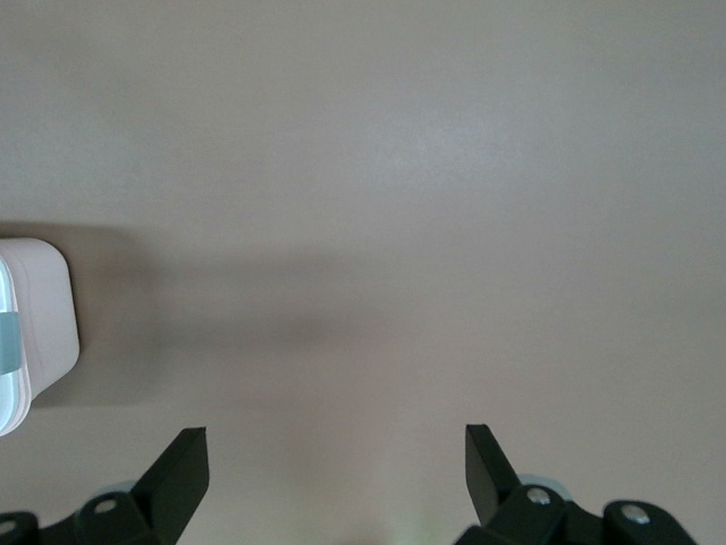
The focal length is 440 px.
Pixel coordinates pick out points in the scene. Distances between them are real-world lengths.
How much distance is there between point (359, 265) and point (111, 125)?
36.0 centimetres

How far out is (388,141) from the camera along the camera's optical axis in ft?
1.808

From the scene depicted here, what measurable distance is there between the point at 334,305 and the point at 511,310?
0.239 meters

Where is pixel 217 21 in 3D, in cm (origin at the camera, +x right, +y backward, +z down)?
(-18.0, -52.6, -30.6)

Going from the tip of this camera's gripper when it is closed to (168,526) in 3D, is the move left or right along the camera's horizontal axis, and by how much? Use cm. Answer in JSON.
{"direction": "left", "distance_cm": 4.6}

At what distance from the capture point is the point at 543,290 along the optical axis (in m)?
0.586

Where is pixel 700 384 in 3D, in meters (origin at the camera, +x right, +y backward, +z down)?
(0.469, -0.609, 0.154)

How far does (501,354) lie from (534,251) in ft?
0.485

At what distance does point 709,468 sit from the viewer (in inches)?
24.95

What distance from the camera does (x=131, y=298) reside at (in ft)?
1.946

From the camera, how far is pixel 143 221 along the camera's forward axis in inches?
22.58

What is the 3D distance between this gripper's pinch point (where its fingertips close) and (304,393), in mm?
472

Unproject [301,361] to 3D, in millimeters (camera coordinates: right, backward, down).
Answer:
(-90, -609, 121)

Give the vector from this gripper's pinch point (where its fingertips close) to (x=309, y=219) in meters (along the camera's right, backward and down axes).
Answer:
(-0.063, -0.407, -0.131)

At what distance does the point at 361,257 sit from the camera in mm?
580

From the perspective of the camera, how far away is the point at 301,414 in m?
0.623

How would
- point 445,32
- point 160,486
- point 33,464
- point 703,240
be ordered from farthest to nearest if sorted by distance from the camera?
1. point 33,464
2. point 703,240
3. point 445,32
4. point 160,486

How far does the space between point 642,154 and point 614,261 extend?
0.139 m

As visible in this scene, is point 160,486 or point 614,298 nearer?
point 160,486

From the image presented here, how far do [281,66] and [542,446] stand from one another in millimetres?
626

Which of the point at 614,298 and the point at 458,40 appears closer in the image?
the point at 458,40

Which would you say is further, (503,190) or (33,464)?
(33,464)

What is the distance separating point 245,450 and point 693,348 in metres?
0.646

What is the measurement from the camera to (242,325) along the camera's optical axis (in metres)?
0.599

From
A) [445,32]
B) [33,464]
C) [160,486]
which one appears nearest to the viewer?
[160,486]

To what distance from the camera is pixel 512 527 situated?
0.096 meters

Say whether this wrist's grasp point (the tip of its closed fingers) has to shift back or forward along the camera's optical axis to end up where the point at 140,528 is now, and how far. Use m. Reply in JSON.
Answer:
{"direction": "back", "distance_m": 0.075}
